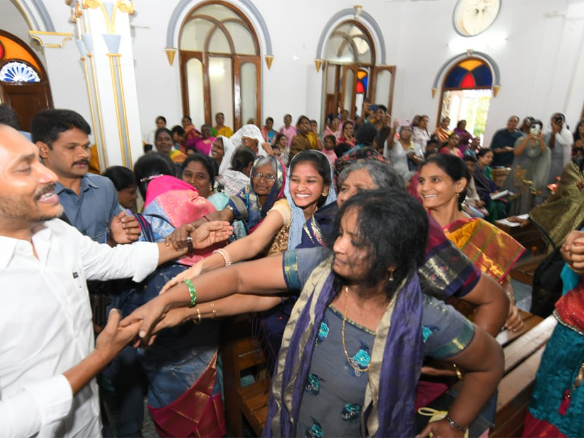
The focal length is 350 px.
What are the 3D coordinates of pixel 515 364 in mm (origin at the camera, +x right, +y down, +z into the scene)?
(1284, 835, 2012)

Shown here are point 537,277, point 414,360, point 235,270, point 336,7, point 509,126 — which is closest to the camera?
point 414,360

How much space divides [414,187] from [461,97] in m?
11.1

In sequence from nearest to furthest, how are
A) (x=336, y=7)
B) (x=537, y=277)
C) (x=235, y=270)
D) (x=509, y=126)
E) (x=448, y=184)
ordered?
(x=235, y=270) → (x=448, y=184) → (x=537, y=277) → (x=509, y=126) → (x=336, y=7)

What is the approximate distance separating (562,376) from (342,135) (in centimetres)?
756

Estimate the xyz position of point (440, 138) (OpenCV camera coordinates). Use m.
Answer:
(3.14, -1.69, 7.43)

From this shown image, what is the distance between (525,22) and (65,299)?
40.8 ft

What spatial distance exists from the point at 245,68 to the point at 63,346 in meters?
9.24

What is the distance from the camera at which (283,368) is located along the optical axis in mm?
1316

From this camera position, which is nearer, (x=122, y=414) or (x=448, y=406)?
(x=448, y=406)

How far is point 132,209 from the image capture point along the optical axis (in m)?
2.81

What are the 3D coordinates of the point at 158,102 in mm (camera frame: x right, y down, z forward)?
(-3103, -2701, 8158)

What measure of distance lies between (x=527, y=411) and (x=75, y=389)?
2088mm

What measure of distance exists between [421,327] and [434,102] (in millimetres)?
12230

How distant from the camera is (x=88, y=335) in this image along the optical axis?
132 centimetres

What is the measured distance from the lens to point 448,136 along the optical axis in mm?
7760

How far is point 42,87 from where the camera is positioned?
9020 mm

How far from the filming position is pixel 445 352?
1160mm

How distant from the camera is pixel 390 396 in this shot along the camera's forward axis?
1.15 metres

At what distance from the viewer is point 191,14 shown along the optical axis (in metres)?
8.13

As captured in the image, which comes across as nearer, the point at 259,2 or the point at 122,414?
the point at 122,414

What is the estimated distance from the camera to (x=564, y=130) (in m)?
6.82

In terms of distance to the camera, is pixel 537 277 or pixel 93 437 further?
pixel 537 277
